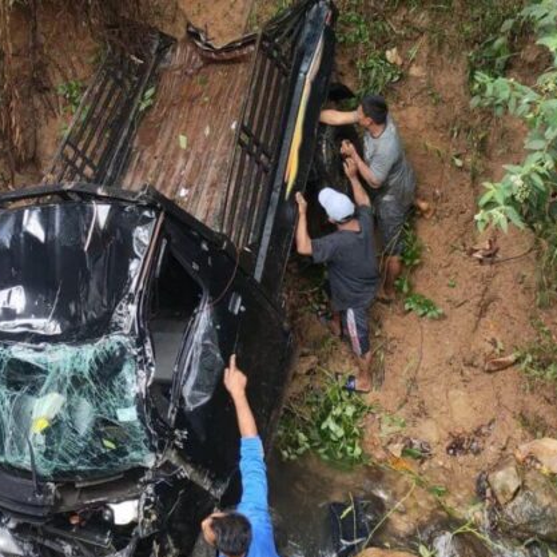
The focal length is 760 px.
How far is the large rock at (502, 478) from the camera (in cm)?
513.7
